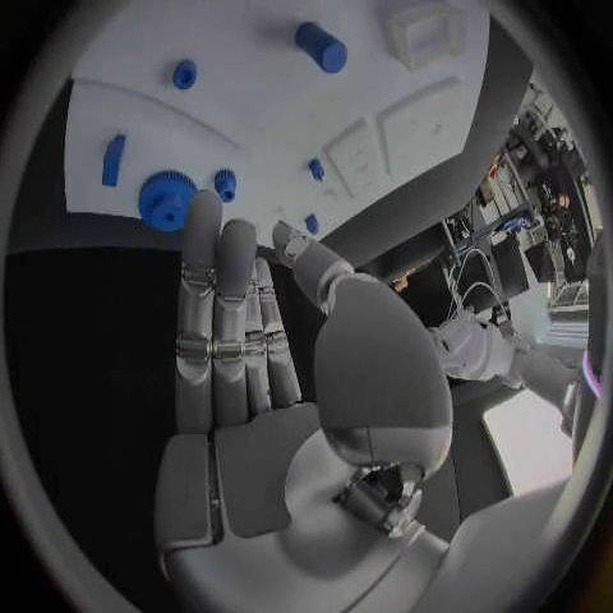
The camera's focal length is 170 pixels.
Estimate the distance between the camera and the spot at column 309, row 147.
(a) 14.7 centimeters (b) 105.6 centimeters (c) 28.3 centimeters (d) 54.7 centimeters
Answer: a
What's the distance from my viewpoint to the spot at column 280, row 166?
(a) 15.8 centimeters (b) 23.3 centimeters
Answer: a
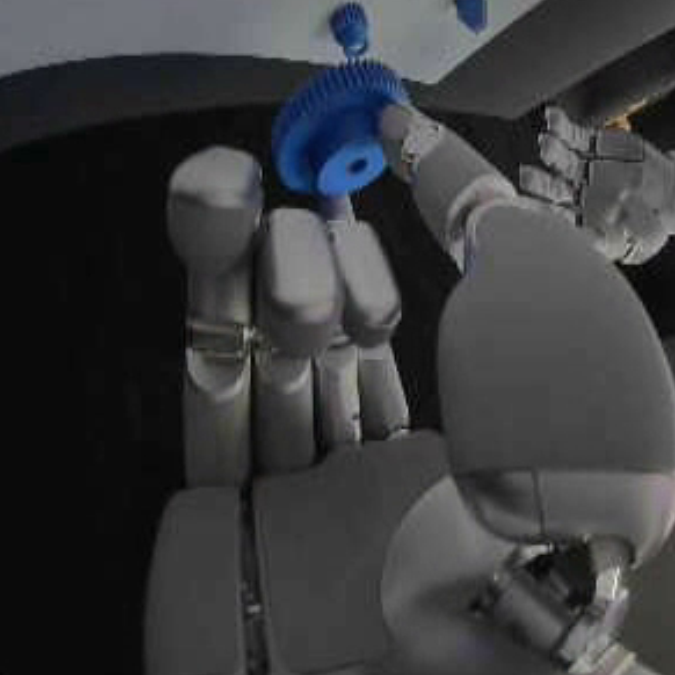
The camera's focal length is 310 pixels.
Estimate the distance between the camera and the spot at column 481, row 138.
(a) 52.4 centimeters (b) 106.8 centimeters (c) 12.6 centimeters (d) 25.7 centimeters
Answer: b
What's the distance from my viewpoint to the spot at column 513, row 100?
(a) 74.7 centimeters (b) 40.6 centimeters (c) 22.1 centimeters (d) 137.5 centimeters
Answer: b
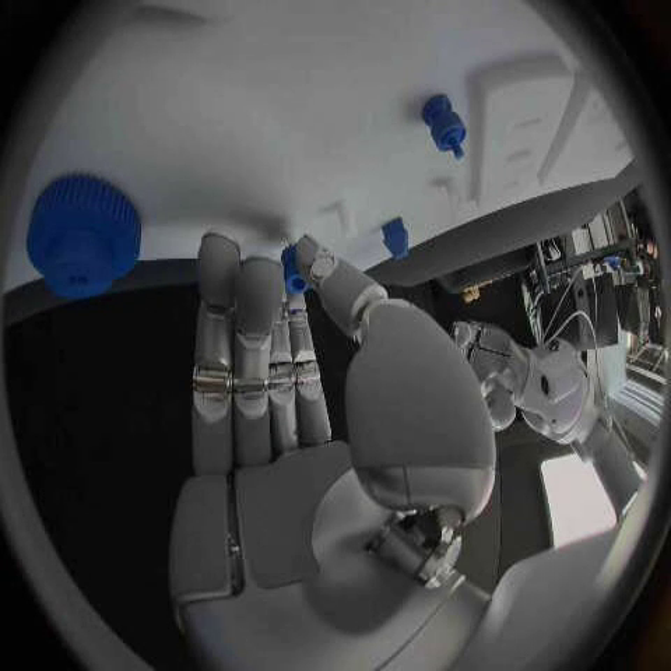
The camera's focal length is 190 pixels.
Estimate the distance between the camera and the spot at column 284, row 181.
(a) 7.8 centimeters (b) 12.3 centimeters (c) 4.9 centimeters (d) 3.1 centimeters
Answer: a
What's the distance from my viewpoint to the spot at column 417, row 220?
(a) 14.7 centimeters (b) 7.1 centimeters
Answer: a
